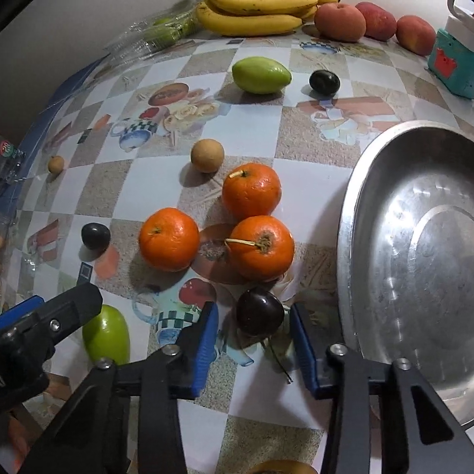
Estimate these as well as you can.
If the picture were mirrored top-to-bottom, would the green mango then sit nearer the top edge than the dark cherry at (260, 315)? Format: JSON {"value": "no"}
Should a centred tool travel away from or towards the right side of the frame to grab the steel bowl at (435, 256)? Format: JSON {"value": "towards"}
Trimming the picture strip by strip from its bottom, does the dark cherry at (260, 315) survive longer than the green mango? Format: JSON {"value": "no"}
